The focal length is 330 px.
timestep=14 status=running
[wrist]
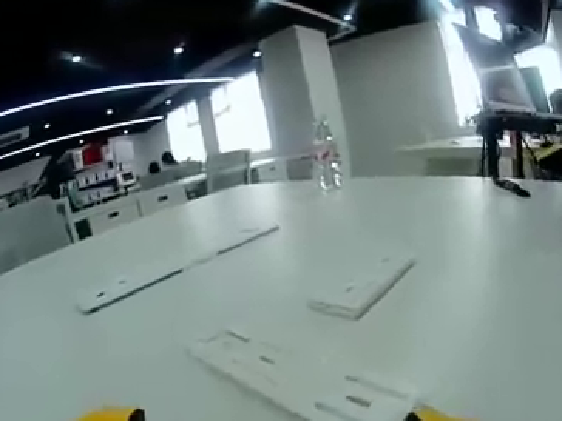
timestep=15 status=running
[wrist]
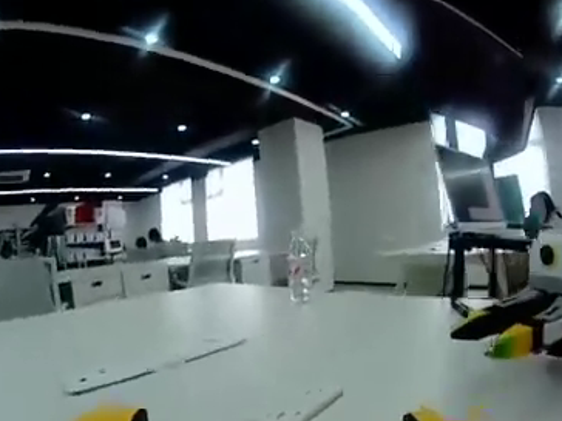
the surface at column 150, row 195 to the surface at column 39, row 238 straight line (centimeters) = 229.2
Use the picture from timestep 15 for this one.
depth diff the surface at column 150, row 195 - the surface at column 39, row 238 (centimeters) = 138.9
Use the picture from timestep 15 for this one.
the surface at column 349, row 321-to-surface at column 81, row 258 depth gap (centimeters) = 409.3
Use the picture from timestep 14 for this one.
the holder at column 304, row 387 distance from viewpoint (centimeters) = 14.6
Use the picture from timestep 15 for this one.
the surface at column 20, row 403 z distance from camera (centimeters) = 24.1
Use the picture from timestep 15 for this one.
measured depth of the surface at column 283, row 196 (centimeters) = 455.7
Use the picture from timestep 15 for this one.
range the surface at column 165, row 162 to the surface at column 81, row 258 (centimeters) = 234.4
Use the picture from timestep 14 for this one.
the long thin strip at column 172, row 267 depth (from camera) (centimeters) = 38.5
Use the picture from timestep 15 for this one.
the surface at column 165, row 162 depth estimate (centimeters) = 584.7
